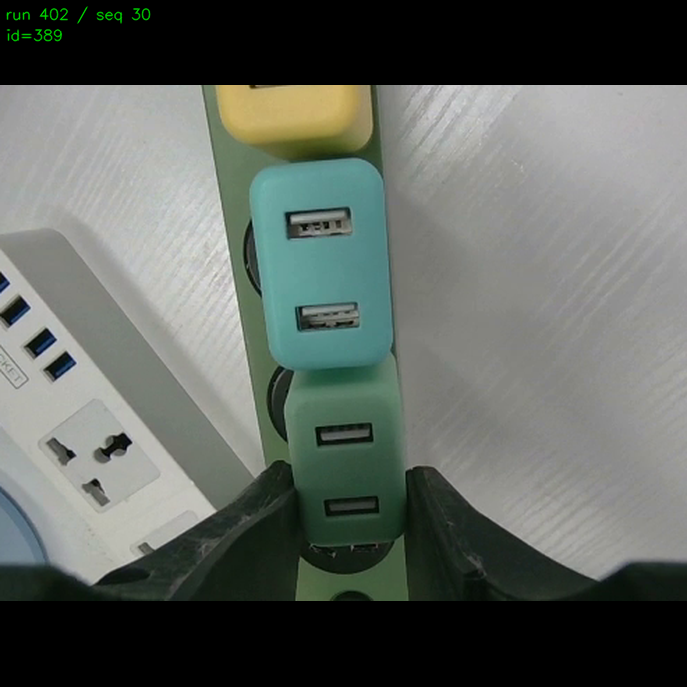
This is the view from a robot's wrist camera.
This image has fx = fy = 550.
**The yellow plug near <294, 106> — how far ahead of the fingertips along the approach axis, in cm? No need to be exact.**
about 2 cm

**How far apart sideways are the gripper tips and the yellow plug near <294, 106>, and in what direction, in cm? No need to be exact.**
left by 1 cm

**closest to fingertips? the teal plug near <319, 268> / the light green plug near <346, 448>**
the light green plug

